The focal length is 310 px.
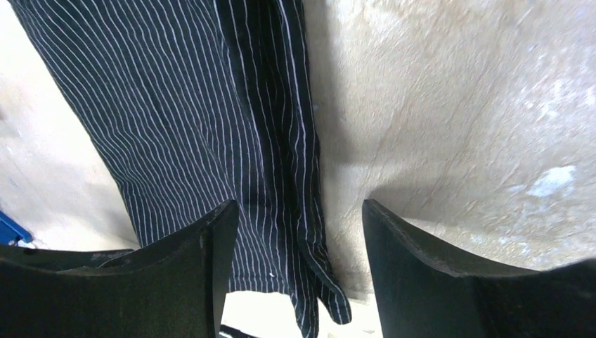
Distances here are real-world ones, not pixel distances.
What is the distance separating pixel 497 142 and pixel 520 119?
11 millimetres

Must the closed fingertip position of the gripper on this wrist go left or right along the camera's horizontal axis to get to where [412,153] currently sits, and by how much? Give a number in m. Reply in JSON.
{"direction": "right", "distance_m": 0.046}

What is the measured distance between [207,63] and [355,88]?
69 millimetres

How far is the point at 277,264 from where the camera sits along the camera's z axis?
0.605 ft

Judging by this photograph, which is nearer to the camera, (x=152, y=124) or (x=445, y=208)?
(x=445, y=208)

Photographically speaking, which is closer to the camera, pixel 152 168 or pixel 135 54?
pixel 135 54

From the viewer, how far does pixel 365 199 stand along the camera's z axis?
0.14m

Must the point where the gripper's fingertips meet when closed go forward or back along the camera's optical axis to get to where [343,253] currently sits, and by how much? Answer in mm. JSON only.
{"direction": "forward", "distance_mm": 30}

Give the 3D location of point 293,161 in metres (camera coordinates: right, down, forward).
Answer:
(-0.005, -0.006, 0.146)

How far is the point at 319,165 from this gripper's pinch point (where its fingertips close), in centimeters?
2.1

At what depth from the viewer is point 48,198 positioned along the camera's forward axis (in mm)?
348

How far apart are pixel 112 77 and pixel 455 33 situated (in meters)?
0.17

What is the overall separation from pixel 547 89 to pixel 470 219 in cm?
5.9

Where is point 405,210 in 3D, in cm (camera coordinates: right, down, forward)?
(4.8, 1.7, 14.3)

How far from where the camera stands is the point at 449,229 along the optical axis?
0.14 metres

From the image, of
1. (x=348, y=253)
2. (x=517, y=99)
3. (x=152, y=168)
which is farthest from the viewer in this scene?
(x=152, y=168)

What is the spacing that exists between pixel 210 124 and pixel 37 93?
0.17 meters

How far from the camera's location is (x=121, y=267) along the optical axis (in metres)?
0.07

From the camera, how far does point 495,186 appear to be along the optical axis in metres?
0.12

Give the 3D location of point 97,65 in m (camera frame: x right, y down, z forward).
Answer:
(-0.112, -0.059, 0.164)

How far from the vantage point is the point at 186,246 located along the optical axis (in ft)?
0.29

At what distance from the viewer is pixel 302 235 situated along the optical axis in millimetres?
166

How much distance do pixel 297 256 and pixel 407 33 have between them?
126 millimetres

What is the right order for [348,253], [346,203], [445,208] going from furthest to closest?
[348,253] → [346,203] → [445,208]

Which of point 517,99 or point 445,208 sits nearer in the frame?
point 517,99

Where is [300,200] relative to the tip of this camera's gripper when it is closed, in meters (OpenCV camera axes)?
(0.000, -0.002, 0.005)

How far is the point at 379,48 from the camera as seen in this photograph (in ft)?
0.36
